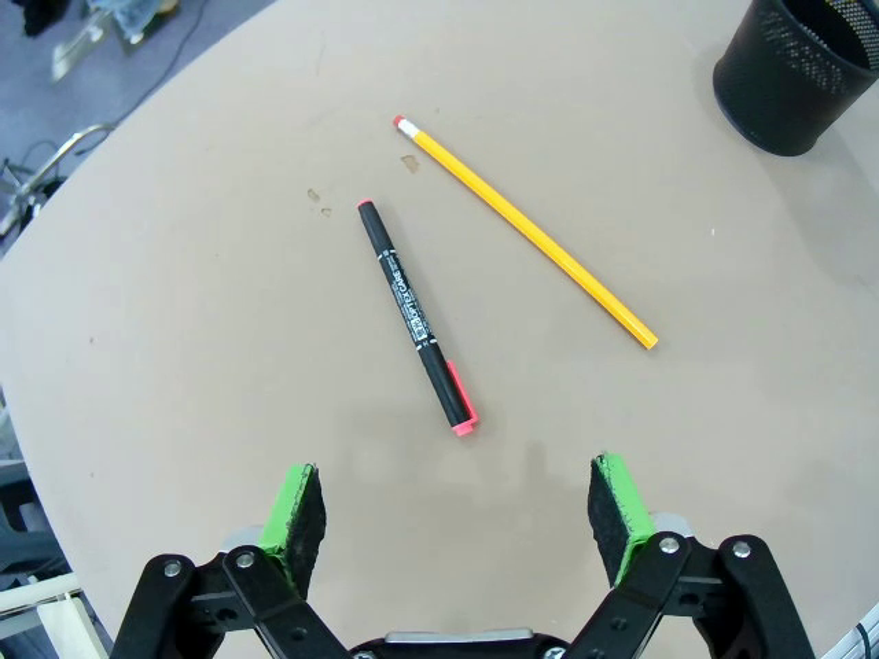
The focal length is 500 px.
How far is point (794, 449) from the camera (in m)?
0.217
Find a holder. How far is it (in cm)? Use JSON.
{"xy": [800, 72], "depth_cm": 16.5}
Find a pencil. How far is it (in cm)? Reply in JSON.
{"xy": [525, 231], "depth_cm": 24.9}
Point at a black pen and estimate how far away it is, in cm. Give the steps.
Location: (415, 313)
Endpoints: (365, 201), (468, 433)
Span in pixels = √((468 - 365)² + (433 - 201)²) = 254 px
True span ≈ 13.3 cm
Depth = focal length · true span / span in pixels = 500 · 13.3 / 254 = 26.2 cm
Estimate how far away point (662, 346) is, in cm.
23.6
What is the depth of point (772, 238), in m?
0.232
